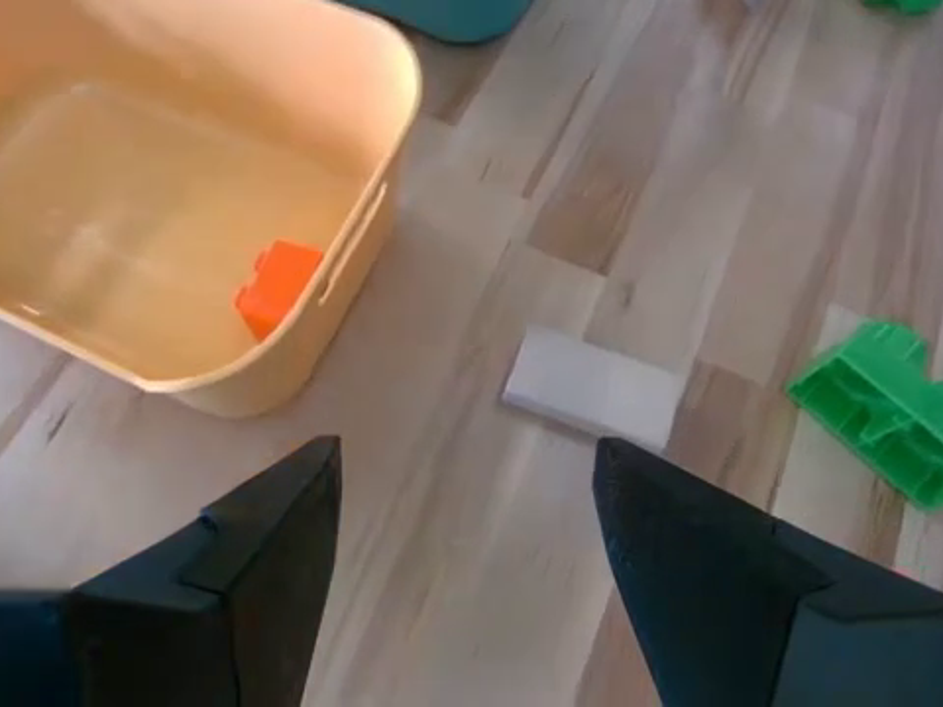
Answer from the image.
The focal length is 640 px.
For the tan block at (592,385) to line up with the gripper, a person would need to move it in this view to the left.
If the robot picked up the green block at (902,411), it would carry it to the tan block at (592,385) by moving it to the left in the frame.
